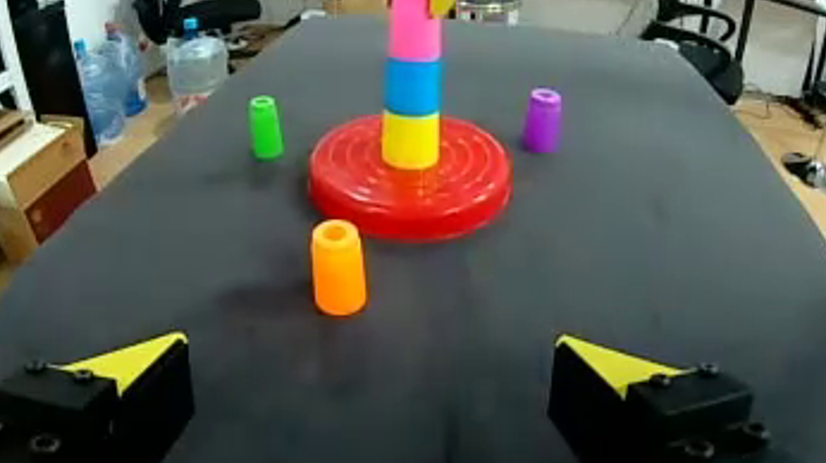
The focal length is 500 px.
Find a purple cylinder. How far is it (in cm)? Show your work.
Pixel: (540, 127)
Opposite edges: (541, 89), (541, 151)
Size in pixels = 151 - 89 = 62 px
True size: about 6.1 cm
Distance = focal length * true size / size in pixels = 500 * 6.1 / 62 = 49.2 cm
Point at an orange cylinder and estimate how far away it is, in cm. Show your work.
Pixel: (340, 285)
Opposite edges: (335, 220), (341, 313)
Size in pixels = sqrt((341 - 335)^2 + (313 - 220)^2) = 93 px
True size: about 5.8 cm
Distance = focal length * true size / size in pixels = 500 * 5.8 / 93 = 31.2 cm
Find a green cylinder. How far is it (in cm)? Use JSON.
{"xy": [261, 110], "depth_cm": 46.7}
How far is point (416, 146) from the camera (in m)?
0.40
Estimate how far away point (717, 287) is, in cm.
30.5
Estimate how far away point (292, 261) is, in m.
0.35
